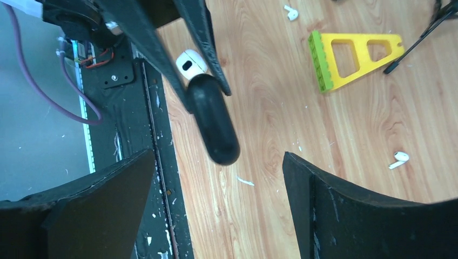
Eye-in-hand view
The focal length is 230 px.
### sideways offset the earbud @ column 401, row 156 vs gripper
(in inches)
right by 10.8 inches

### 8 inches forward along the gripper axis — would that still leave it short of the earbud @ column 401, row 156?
no

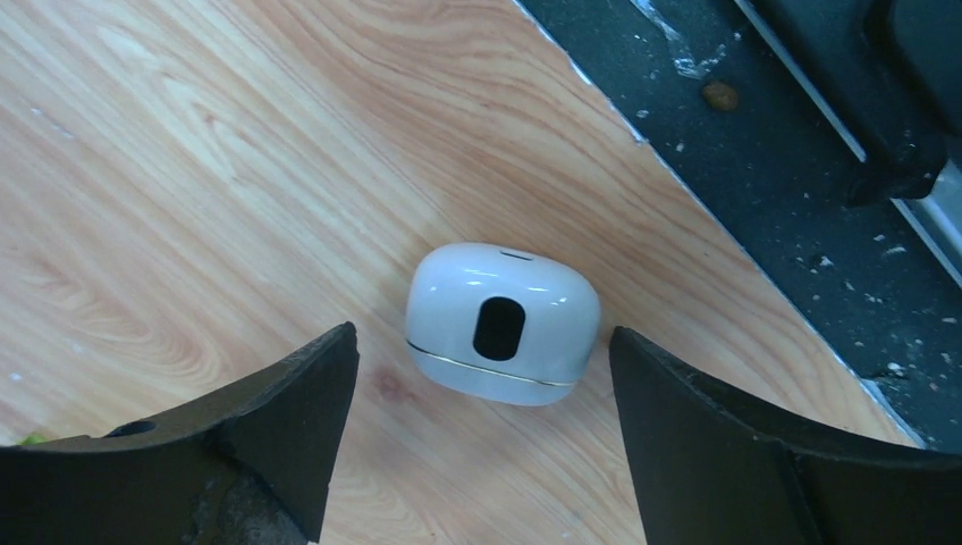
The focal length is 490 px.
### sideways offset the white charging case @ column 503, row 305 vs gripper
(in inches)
right by 0.2 inches

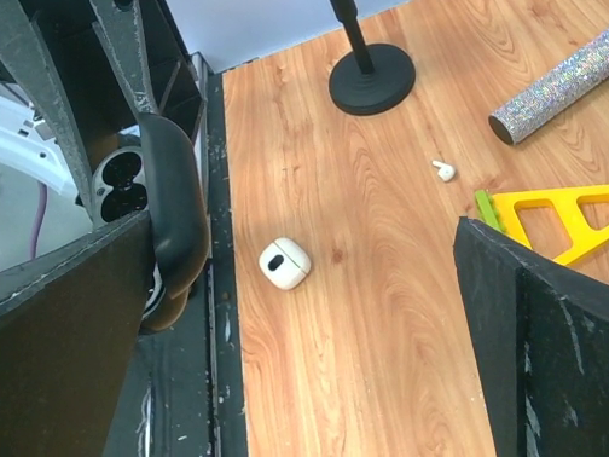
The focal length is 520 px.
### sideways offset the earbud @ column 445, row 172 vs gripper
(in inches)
right by 5.2 inches

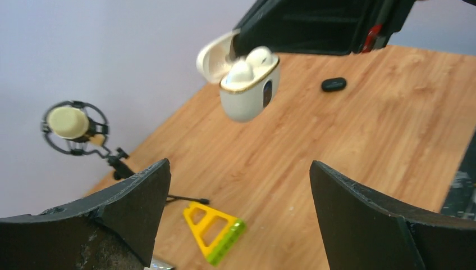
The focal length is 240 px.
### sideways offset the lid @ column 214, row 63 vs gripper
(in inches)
left by 0.6 inches

